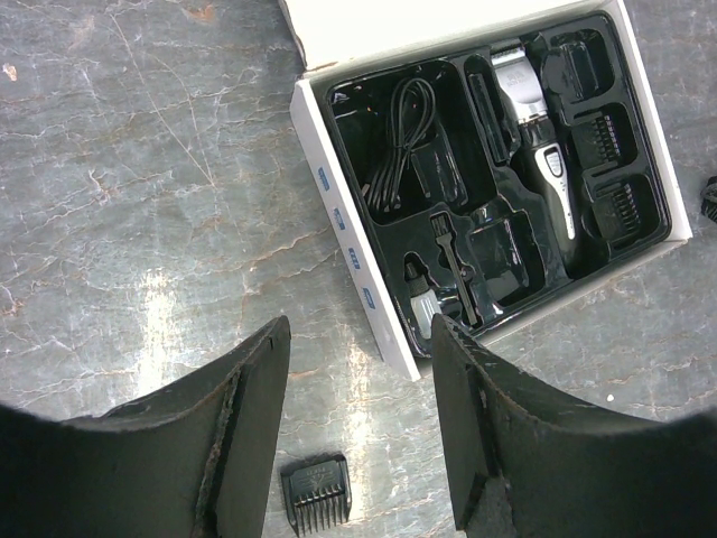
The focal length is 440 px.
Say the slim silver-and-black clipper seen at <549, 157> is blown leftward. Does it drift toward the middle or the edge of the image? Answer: the middle
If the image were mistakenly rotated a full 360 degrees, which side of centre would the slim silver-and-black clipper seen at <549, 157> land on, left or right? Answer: right
